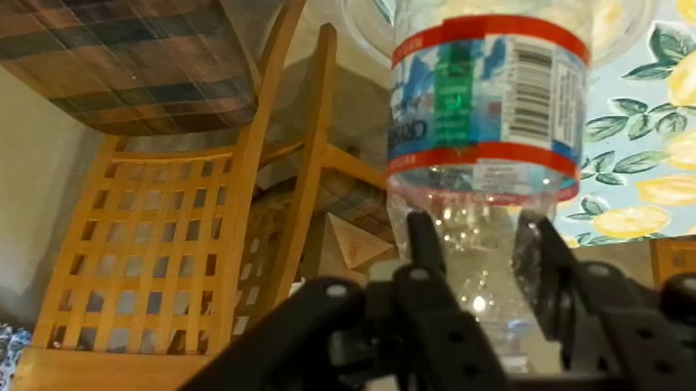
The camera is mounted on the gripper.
(1) What distance separates the wooden chair at pixel (150, 229) from the camera? A rough figure will do. Answer in a sentence.
Solution: That's 109 cm.
(2) What distance separates the point at (363, 156) from the camera? A rough figure will do. Answer in a sentence.
Solution: That's 193 cm.
(3) What distance separates the point at (677, 359) from the camera? A rough figure will do. Answer in a sentence.
Solution: That's 9 cm.
